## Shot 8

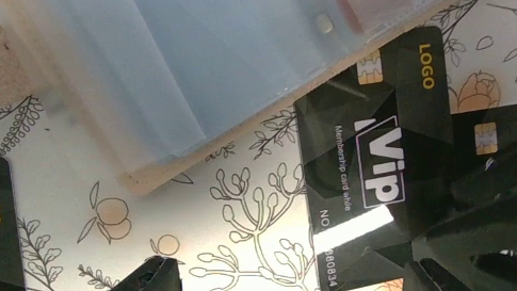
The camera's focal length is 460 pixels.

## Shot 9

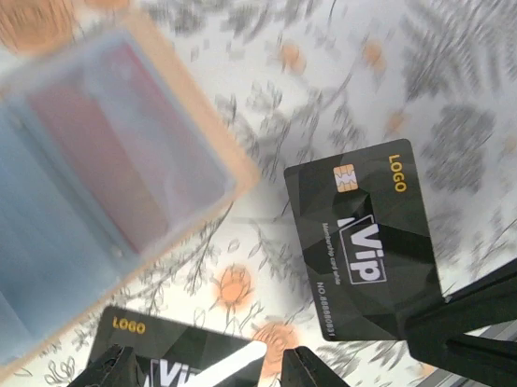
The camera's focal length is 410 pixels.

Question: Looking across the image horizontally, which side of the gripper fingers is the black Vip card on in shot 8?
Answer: right

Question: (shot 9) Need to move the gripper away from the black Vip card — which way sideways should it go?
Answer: left

